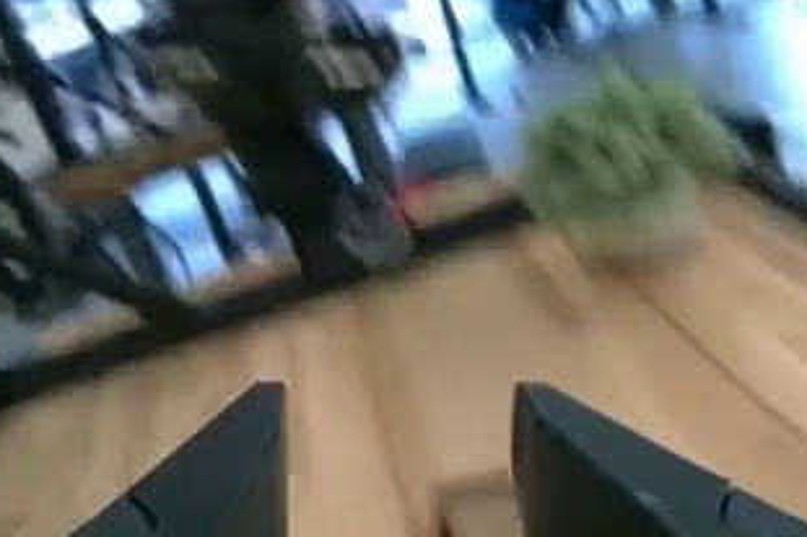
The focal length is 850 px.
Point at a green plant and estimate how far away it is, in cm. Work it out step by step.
Pixel: (629, 143)
Edges: (519, 187), (705, 108)
Span in the image = sqrt((705 - 519)^2 + (187 - 108)^2) = 202 px
Actual span: about 14.9 cm
Distance = focal length * actual span / span in the image = 850 * 14.9 / 202 = 62.7 cm
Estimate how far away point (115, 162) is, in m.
2.04
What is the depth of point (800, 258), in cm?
58.0
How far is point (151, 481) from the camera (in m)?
0.08
